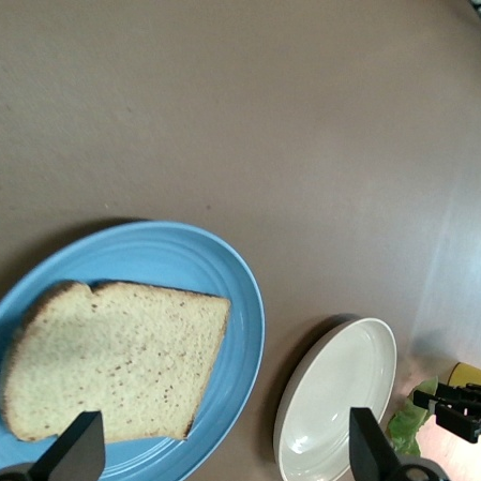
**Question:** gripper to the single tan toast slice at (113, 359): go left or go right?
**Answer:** left

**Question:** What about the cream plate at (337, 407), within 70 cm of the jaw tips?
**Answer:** yes

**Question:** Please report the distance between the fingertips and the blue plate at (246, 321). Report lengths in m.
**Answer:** about 0.164 m

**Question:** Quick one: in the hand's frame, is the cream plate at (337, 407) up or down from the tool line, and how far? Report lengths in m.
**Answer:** 0.136 m down

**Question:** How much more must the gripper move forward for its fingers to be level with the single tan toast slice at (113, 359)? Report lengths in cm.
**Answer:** about 9.0 cm

